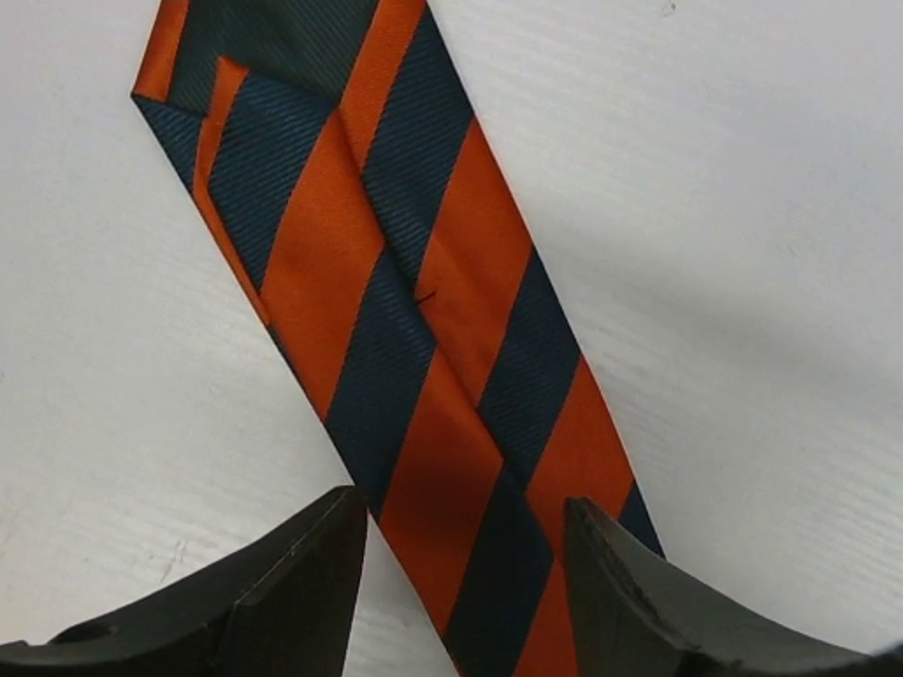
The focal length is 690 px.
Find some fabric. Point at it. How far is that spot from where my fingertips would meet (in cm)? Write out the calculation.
Where the fingertips would meet: pixel (461, 509), depth ~ 14.9 cm
Fabric: pixel (315, 123), depth ~ 15.9 cm
Ahead = object depth - fingertip depth = 15.9 - 14.9 = 1.0 cm
Right of the fingertips ~ -3.4 cm
Down from the fingertips ~ -8.8 cm
Total distance = sqrt(ahead**2 + right**2 + down**2) = sqrt(1.0**2 + (-3.4)**2 + (-8.8)**2) = 9.5 cm
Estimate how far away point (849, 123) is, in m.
0.161
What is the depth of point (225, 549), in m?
0.174
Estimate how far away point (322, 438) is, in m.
0.171
